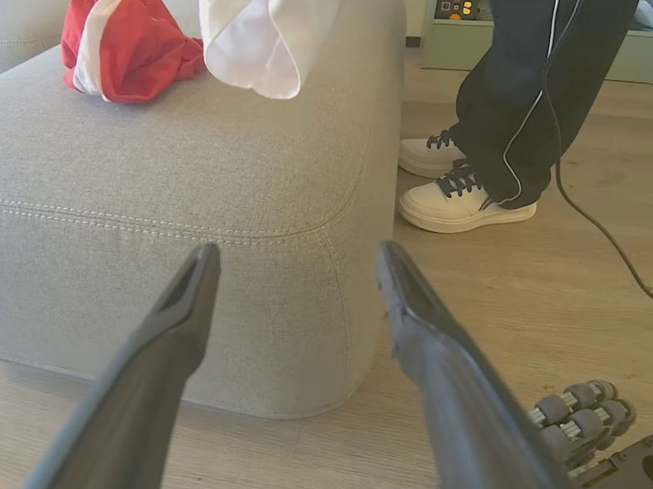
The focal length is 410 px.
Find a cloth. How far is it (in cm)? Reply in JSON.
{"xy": [131, 51], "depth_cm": 36.1}
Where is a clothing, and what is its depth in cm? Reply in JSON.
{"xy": [505, 136], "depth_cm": 69.5}
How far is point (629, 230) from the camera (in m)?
0.810
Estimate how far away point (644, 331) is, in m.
0.627
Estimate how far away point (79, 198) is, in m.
0.329
